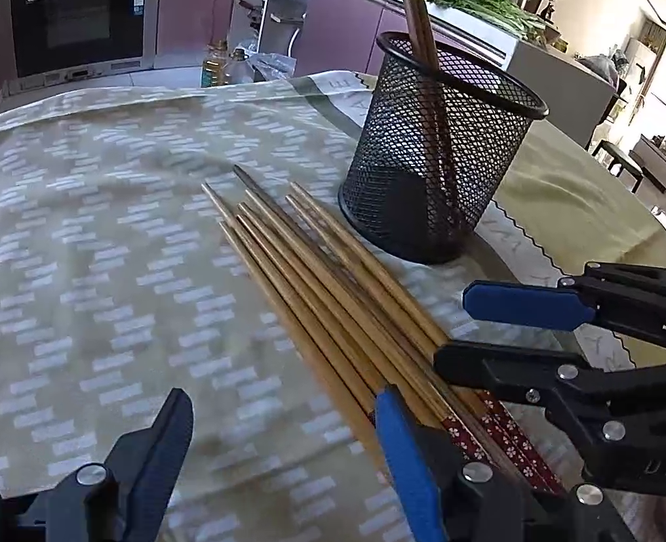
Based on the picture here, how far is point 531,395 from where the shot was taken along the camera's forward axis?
0.112 m

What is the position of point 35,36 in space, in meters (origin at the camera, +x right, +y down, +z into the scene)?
(-1.504, -1.287, 1.425)

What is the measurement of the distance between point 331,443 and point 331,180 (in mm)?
158

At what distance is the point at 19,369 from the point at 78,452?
4.2 centimetres

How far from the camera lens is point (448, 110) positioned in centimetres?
15.6

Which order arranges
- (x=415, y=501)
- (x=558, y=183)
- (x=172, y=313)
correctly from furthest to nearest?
(x=558, y=183)
(x=172, y=313)
(x=415, y=501)

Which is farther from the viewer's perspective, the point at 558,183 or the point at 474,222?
the point at 558,183

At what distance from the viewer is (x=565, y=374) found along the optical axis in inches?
4.23

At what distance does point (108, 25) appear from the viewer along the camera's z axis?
164.7cm

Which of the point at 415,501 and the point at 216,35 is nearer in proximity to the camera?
the point at 415,501

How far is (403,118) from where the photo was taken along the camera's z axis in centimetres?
17.0

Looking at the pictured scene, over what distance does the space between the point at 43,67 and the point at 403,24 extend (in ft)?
6.408

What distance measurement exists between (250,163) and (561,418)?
0.682 feet

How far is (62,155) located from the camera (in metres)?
0.197

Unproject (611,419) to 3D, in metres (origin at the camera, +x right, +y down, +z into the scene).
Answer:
(0.082, 0.041, 0.091)

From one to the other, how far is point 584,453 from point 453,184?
129mm

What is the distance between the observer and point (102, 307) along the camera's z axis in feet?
0.466

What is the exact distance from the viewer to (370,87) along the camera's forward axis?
0.354 metres

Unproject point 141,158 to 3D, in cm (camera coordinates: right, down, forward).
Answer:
(-10.9, -6.7, 21.0)

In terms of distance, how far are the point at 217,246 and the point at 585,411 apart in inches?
6.37

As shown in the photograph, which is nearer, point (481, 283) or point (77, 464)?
point (77, 464)

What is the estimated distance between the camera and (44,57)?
1550mm

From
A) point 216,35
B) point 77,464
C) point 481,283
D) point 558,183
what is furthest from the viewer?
point 216,35
